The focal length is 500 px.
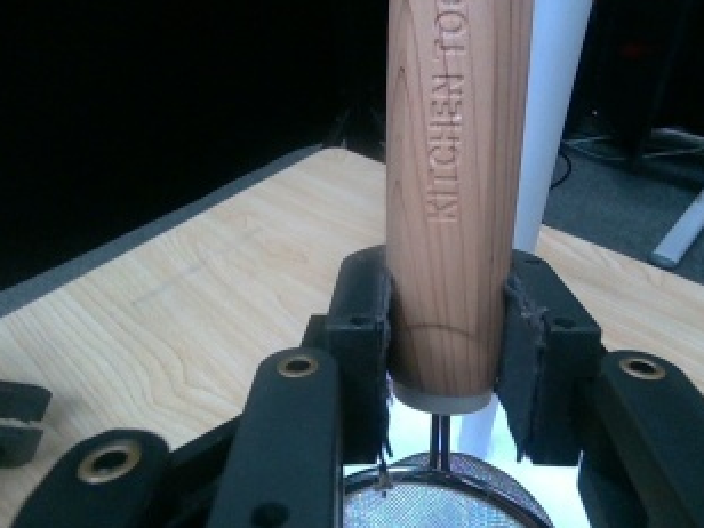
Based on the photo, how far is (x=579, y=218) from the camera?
4.873 ft

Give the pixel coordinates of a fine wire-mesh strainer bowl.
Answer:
[437,501]

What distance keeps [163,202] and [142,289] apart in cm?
95.5

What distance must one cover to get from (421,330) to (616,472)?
3.8cm

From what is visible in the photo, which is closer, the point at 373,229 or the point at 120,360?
the point at 120,360

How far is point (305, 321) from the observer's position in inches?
17.02

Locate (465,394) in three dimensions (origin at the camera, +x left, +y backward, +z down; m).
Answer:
(-0.021, -0.092, 0.024)

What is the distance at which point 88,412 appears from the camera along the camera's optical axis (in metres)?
0.380

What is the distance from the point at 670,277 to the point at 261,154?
1.276 meters

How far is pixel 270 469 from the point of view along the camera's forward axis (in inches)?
2.11

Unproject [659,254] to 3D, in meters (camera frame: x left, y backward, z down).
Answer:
(-0.826, -1.269, -0.025)

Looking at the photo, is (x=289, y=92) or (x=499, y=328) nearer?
(x=499, y=328)

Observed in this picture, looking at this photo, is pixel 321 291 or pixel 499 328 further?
pixel 321 291

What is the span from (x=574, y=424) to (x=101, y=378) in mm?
408

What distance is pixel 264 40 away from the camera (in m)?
1.355

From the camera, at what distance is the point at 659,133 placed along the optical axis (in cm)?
181.4

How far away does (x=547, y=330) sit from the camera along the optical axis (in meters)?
0.073

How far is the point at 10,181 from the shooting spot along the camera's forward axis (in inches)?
43.43
